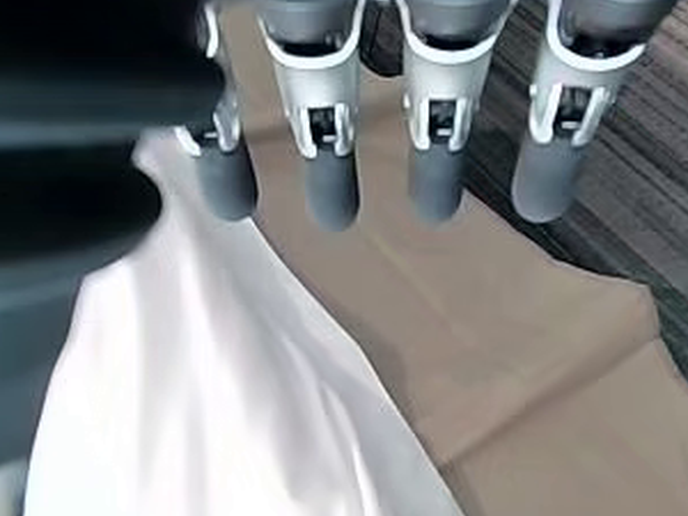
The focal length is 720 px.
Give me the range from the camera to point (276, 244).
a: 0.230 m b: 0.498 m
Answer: b: 0.498 m
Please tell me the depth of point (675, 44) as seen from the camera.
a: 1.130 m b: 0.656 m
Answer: b: 0.656 m
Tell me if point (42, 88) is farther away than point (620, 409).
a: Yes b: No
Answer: b: No
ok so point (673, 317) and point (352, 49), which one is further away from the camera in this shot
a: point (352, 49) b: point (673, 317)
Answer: b: point (673, 317)
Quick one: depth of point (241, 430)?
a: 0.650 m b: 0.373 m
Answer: b: 0.373 m
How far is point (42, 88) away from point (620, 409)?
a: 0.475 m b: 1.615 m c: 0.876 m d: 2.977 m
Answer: a: 0.475 m
